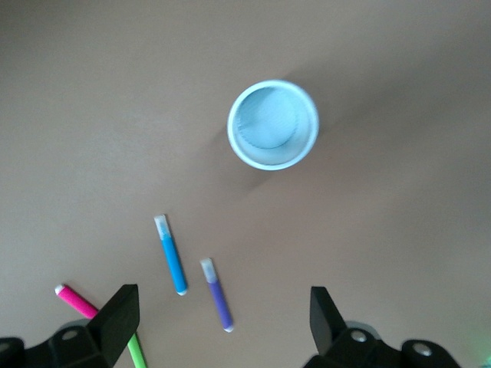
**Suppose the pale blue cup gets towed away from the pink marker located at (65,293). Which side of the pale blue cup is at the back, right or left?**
Left

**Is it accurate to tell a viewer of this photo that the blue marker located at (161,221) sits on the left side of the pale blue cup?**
Yes

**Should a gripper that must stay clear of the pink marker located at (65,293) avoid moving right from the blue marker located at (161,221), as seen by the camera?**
No

